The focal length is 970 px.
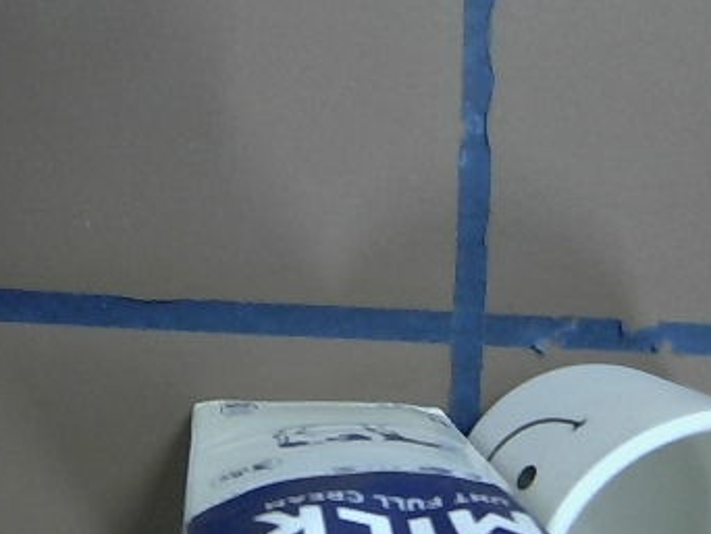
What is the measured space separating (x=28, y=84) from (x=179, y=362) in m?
0.093

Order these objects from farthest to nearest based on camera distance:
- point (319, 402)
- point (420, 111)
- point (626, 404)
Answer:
point (420, 111)
point (319, 402)
point (626, 404)

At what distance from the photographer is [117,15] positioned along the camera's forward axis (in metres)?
0.274

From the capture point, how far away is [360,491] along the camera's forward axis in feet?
0.616

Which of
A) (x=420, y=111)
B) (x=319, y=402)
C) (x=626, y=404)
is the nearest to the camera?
(x=626, y=404)

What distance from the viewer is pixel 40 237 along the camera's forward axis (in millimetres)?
275

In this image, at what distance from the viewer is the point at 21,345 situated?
27.6 cm

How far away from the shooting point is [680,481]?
0.976 feet

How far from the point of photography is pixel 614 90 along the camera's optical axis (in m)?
0.297

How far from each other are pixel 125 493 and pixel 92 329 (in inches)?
1.94

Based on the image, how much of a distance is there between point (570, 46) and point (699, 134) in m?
0.048

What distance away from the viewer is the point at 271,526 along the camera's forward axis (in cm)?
17.4

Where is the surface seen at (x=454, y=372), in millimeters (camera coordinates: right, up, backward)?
(29, -32, -295)

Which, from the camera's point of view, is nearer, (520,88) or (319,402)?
(319,402)

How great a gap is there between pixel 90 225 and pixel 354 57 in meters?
0.092

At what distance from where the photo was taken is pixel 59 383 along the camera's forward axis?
27.8 centimetres

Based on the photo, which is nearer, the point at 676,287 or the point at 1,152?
the point at 1,152

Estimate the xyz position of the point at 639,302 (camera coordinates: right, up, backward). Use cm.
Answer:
(8.5, -1.0, -30.2)

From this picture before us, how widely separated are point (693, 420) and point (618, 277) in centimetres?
8.9

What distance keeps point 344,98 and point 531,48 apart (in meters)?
0.058

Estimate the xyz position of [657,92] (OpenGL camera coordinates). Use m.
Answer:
(0.091, 0.053, -0.299)

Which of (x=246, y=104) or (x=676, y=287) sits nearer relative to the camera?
(x=246, y=104)

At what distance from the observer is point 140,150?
27.8 centimetres
